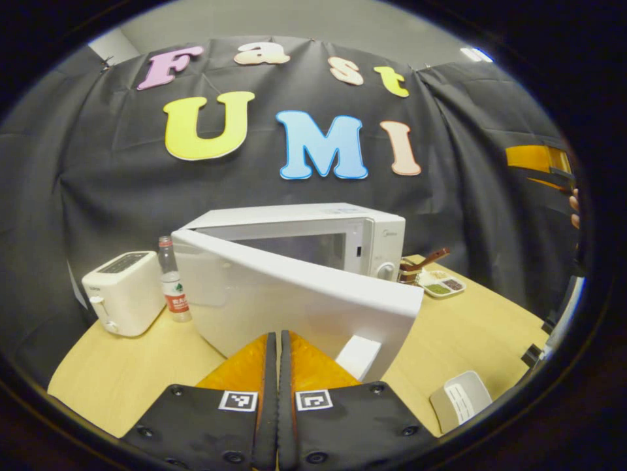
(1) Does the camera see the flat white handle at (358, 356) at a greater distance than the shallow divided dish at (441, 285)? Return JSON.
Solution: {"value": false}
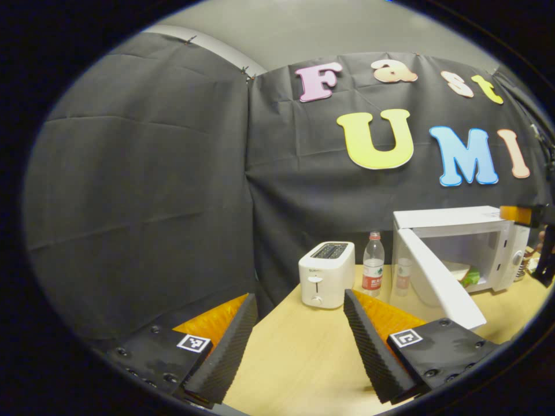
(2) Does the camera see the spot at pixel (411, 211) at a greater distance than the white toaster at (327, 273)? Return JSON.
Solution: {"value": true}
